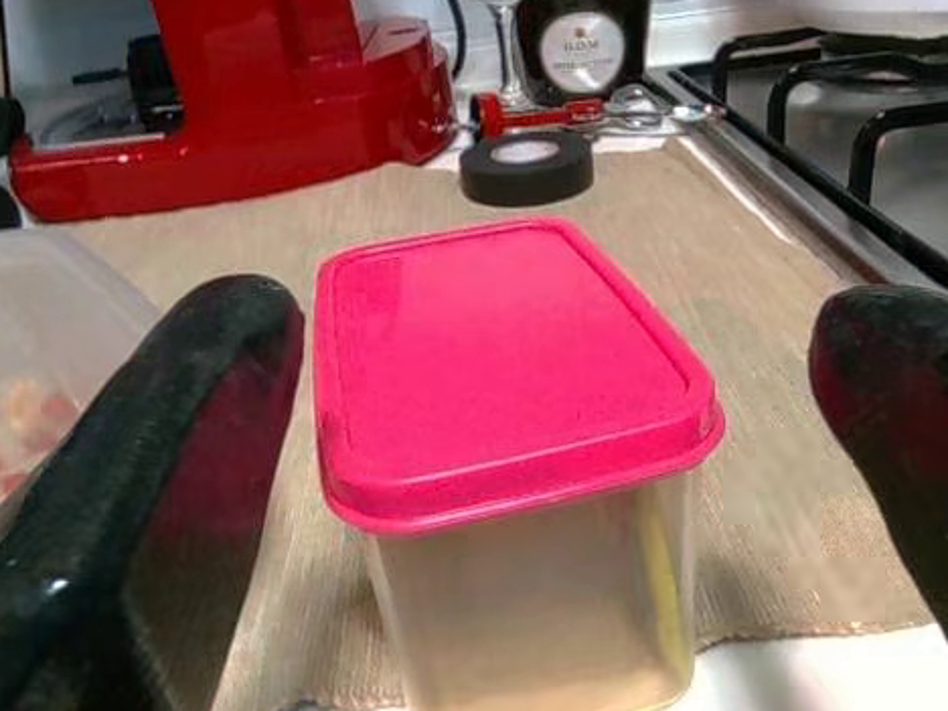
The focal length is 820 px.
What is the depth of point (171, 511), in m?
0.063
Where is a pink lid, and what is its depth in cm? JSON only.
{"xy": [499, 375], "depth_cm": 13.9}
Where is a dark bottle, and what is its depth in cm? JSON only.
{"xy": [584, 13], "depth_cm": 54.5}
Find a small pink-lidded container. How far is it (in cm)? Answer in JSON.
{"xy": [517, 418], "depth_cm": 12.7}
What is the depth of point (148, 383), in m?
0.071
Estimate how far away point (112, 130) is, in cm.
51.4
